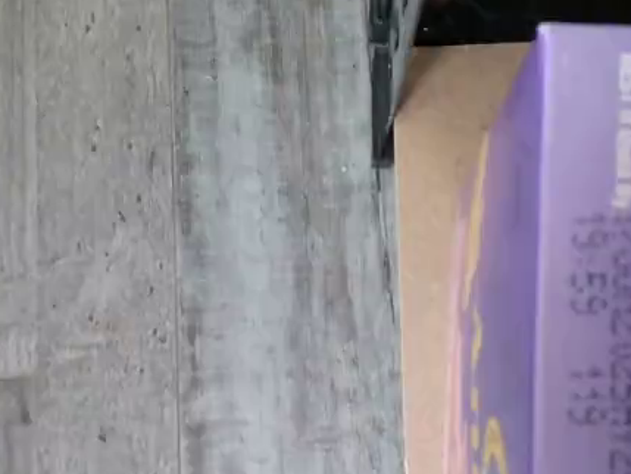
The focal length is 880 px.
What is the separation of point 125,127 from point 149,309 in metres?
0.08

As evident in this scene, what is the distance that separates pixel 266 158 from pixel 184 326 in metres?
0.08

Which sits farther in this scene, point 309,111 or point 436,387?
point 309,111

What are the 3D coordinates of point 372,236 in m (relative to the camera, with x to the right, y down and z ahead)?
(0.025, 0.000, 0.378)

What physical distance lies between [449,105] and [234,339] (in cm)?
13.8

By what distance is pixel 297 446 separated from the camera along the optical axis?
14.62 inches

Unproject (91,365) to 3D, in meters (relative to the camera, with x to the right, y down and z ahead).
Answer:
(-0.092, 0.053, 0.375)

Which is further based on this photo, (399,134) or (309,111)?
(309,111)

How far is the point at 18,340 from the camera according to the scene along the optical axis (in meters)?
0.38

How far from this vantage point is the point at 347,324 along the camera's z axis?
1.231ft

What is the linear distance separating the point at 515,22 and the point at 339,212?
121 mm

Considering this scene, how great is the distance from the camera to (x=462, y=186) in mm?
287

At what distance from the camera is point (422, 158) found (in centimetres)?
30.5

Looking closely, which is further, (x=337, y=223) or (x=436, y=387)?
(x=337, y=223)

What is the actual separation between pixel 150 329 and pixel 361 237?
9.6 cm

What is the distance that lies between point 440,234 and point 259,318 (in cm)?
10.5

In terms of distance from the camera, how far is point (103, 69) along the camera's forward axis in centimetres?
38.4

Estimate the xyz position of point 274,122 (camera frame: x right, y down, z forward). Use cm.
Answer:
(-1.8, -4.9, 38.2)

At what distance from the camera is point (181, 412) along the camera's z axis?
1.223 ft

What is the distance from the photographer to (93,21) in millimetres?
385

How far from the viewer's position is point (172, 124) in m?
0.38
